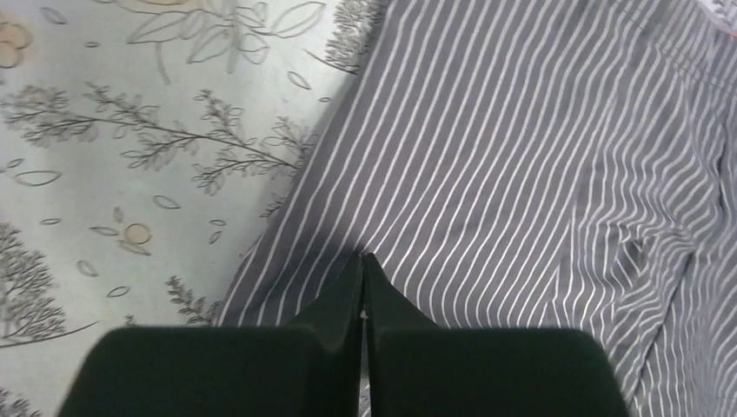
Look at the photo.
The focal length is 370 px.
how far away is pixel (304, 289) from the camera in this shot
In mm, please. Reply in plain English.
=> Pixel (304, 289) appears at a camera distance of 145 millimetres.
What's the distance from my viewpoint to pixel (40, 126)? In mm, please. Reply in plain English.
=> Pixel (40, 126) sits 112 millimetres from the camera.
From the camera, how far is pixel (38, 257)? In mm, please. Reply in plain English.
=> The range from the camera to pixel (38, 257) is 118 millimetres.
What's the depth of pixel (180, 72) in this frame? In mm, please. Reply in plain English.
=> Relative to the camera, pixel (180, 72) sits at a depth of 121 millimetres.
How far away from the viewer does pixel (368, 312) sit? In mm, please. Reply in plain English.
=> In camera coordinates, pixel (368, 312) has a depth of 91 millimetres.
Which one is closer to the lens, pixel (588, 38) or pixel (718, 37), in this image? Reply in plain English.
=> Between pixel (588, 38) and pixel (718, 37), the one closer to the camera is pixel (588, 38).
